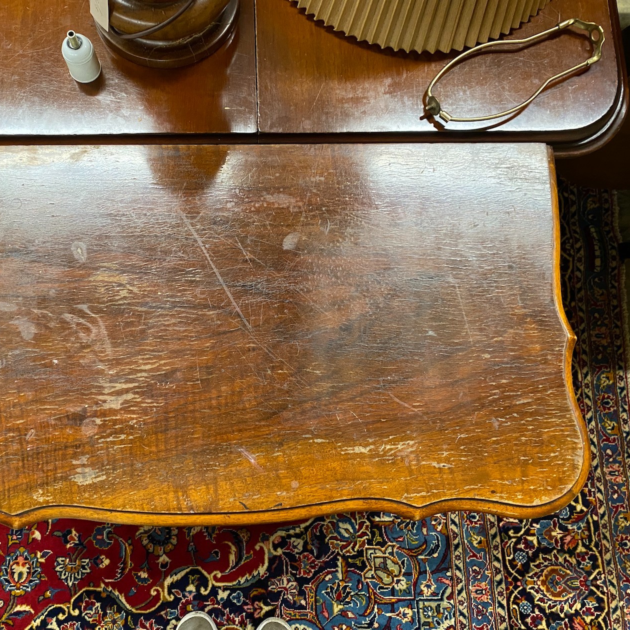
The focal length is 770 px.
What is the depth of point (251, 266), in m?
0.902
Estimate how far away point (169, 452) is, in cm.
86.3
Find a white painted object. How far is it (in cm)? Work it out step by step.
Position in the image: (81, 57)
Opposite edges: (68, 31), (91, 81)
Size in the image = sqrt((91 - 68)^2 + (81 - 31)^2) = 55 px
Real size ≈ 6.3 cm
Depth = focal length * real size / size in the image = 770 * 6.3 / 55 = 88.2 cm
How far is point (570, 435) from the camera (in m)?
0.876
